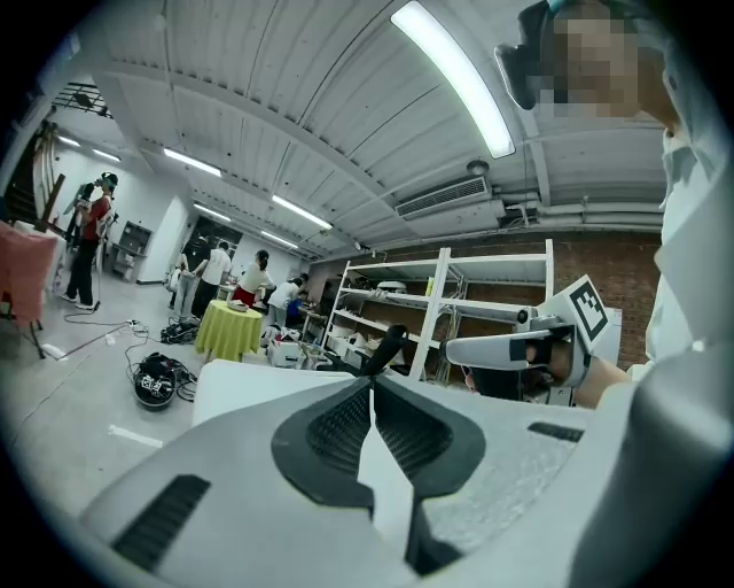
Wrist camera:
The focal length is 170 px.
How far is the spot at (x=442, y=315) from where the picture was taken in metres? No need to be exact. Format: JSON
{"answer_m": 2.2}
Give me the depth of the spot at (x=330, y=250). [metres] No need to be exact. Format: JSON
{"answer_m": 5.7}
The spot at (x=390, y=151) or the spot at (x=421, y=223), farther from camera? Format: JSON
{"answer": "spot at (x=421, y=223)"}
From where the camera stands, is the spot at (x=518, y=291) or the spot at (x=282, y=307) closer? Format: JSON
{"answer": "spot at (x=518, y=291)"}
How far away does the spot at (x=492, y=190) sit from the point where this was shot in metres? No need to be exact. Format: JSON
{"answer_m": 1.6}
